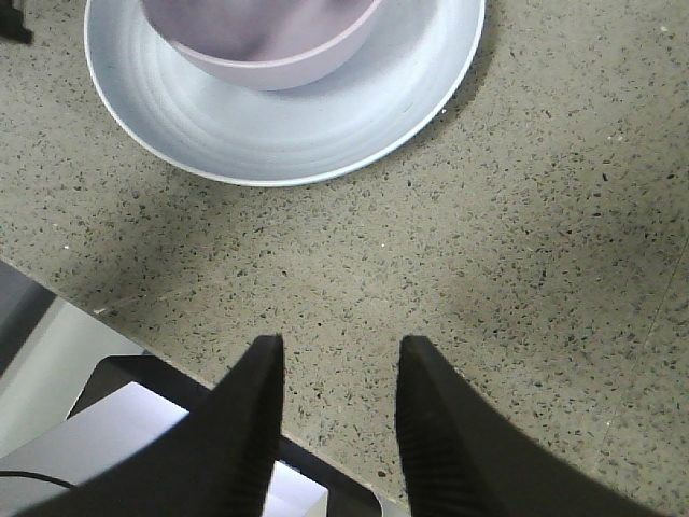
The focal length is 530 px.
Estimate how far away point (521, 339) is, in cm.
25.7
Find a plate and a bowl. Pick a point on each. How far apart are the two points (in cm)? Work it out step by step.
Plate: pixel (317, 131), depth ≈ 29.1 cm
Bowl: pixel (254, 43), depth ≈ 31.1 cm
Gap across the image ≈ 6.7 cm
Depth gap = 31.1 − 29.1 = 2.0 cm
Straight-line distance = √(gap across the image² + depth gap²) = √(6.7² + 2.0²) = 7.0 cm
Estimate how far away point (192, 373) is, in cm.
26.2
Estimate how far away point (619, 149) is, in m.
0.283
